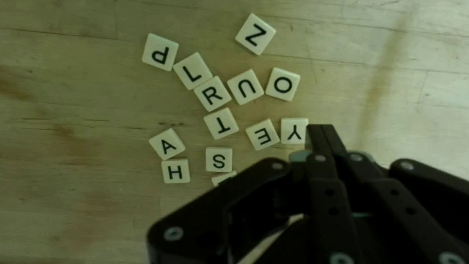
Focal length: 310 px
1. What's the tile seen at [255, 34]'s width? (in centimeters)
1.9 centimetres
